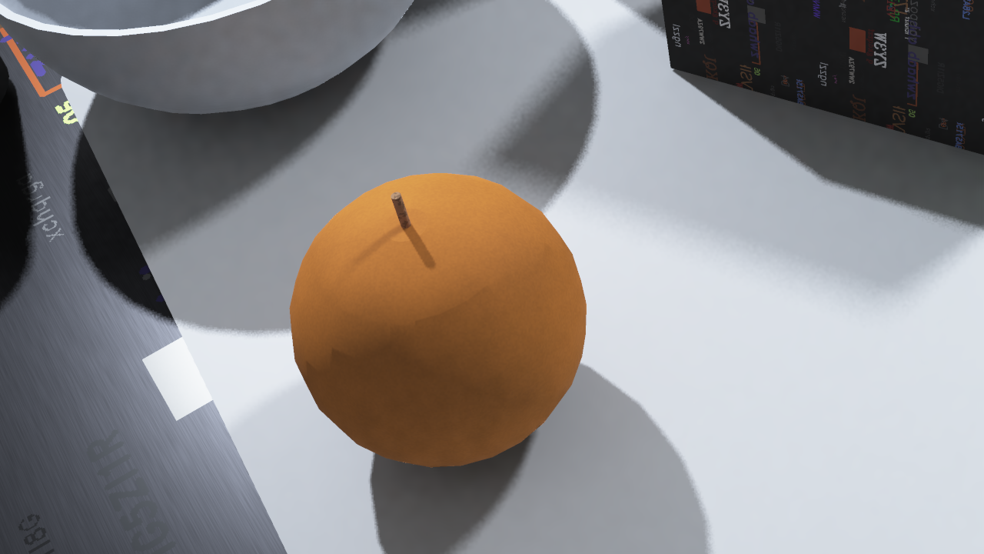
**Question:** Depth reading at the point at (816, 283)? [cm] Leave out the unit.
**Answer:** 40.0

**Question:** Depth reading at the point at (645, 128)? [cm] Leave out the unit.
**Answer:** 45.8

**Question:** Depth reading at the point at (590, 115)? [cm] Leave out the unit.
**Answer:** 46.8

